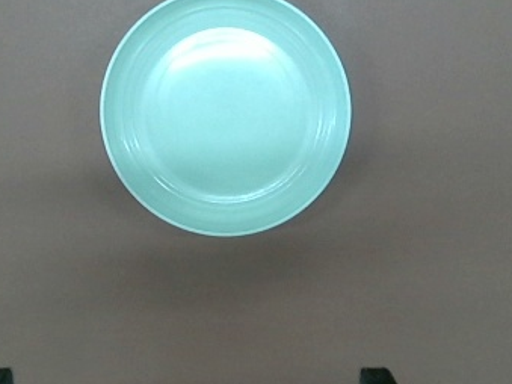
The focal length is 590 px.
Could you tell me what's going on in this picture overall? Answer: A round, pale mint-green plate sits on a plain brownish-grey surface, seen from above. Two small dark tips, probably the gripper's fingers, poke in at the bottom edge. Nothing else is lying on the surface.
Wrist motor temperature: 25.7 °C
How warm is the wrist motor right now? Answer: The wrist motor is at 25.7 °C.
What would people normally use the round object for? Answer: It is normally used for serving or eating food.
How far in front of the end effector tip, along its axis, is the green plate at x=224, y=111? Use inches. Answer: ~12.8 in
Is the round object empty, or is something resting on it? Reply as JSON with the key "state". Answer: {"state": "empty"}
